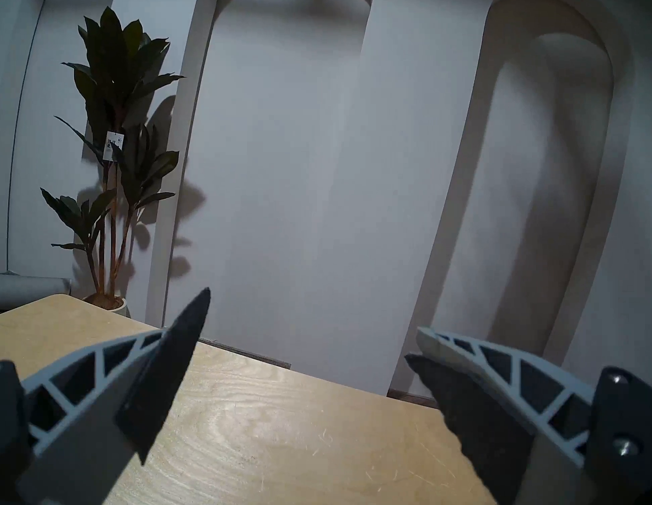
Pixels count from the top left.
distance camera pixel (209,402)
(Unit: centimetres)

36 centimetres.

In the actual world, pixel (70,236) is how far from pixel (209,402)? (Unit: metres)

2.01 metres.

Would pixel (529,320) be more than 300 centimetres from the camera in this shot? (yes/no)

No.

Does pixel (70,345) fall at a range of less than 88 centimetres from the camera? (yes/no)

Yes.

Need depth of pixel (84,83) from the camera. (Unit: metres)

1.15 metres.

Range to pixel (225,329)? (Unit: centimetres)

181 centimetres.

